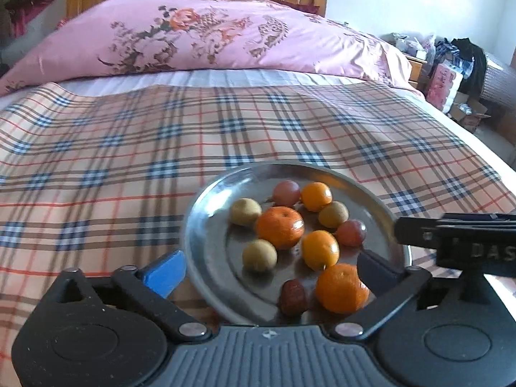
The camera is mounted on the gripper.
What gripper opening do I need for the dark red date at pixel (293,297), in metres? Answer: ~0.025 metres
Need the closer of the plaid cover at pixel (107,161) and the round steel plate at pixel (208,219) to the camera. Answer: the round steel plate
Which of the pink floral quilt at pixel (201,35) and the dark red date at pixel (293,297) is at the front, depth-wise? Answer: the dark red date
